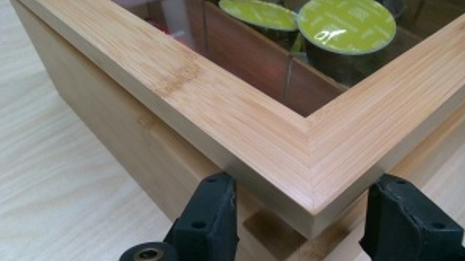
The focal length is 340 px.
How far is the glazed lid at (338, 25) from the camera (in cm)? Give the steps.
True size ≈ 5.2 cm
Edges: (299, 25), (395, 25)
Size in pixels = 395 - 299 = 96 px
Distance = focal length · true size / size in pixels = 340 · 5.2 / 96 = 18.4 cm
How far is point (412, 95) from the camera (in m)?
0.101
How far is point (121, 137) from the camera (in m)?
0.172
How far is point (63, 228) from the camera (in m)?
0.185
